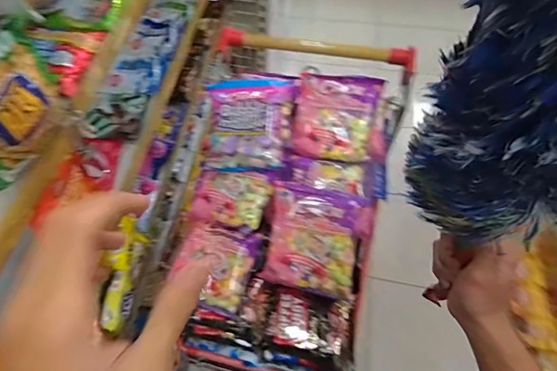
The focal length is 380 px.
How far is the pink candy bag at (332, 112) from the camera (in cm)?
70.9
